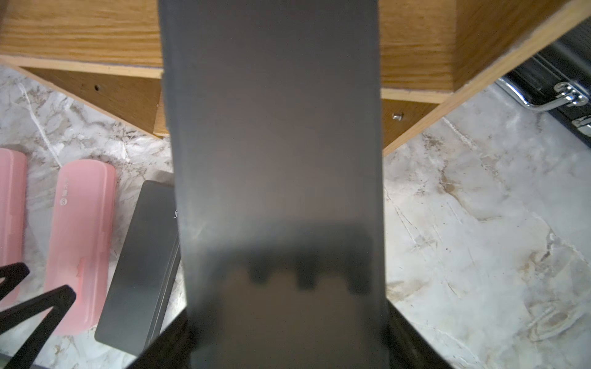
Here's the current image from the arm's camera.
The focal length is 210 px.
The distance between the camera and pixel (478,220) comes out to 26.9 centimeters.
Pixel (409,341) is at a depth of 6.7 centimeters.
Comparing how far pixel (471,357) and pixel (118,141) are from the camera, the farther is pixel (118,141).
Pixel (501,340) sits 25.1 centimeters from the camera.
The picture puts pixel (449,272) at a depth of 26.4 centimeters.
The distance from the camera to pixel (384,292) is 7.1 centimeters.
